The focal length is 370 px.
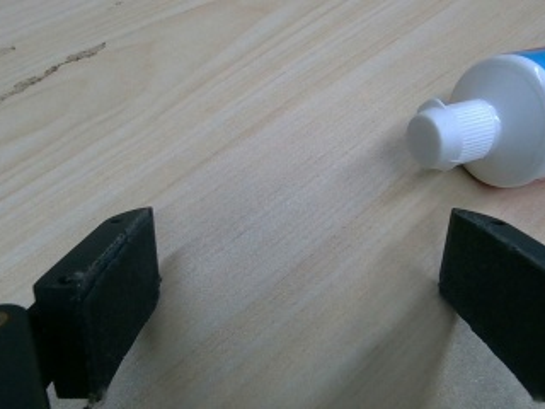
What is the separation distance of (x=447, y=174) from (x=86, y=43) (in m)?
0.149

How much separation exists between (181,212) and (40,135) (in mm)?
61

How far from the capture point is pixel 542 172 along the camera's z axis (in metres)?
0.103

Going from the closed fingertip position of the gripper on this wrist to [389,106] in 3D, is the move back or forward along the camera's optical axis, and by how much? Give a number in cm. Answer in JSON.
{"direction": "forward", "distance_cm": 2.3}

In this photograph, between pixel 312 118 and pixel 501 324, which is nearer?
pixel 501 324

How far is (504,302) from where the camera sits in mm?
73

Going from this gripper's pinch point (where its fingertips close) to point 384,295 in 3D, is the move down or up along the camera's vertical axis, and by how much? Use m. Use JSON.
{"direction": "down", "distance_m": 0.018}

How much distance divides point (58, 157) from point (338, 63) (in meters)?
0.109

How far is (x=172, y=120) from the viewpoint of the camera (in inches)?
5.20

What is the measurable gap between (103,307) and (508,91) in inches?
4.26

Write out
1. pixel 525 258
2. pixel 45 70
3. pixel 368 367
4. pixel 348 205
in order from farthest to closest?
pixel 45 70 → pixel 348 205 → pixel 368 367 → pixel 525 258

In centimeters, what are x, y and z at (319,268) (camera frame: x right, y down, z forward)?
(1.3, 1.8, 10.7)

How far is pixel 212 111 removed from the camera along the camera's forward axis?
134 millimetres

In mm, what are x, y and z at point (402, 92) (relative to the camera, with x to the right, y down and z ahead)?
(49, -42, 139)

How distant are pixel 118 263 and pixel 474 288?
75 mm

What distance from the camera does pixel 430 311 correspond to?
0.102 metres

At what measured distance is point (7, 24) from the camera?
0.515 feet

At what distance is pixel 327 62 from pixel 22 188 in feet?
0.390

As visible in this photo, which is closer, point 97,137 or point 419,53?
point 97,137

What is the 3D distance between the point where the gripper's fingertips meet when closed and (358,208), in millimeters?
20

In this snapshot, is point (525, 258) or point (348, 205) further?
point (348, 205)

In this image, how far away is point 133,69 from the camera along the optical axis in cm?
14.4

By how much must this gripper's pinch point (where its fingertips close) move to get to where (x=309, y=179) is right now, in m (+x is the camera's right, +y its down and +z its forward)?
(0.004, -0.016, 0.007)

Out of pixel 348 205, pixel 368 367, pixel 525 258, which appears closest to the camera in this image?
pixel 525 258

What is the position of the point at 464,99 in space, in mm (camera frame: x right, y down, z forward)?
(57, -31, 111)

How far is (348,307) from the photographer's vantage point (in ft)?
0.334

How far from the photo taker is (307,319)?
3.95 inches
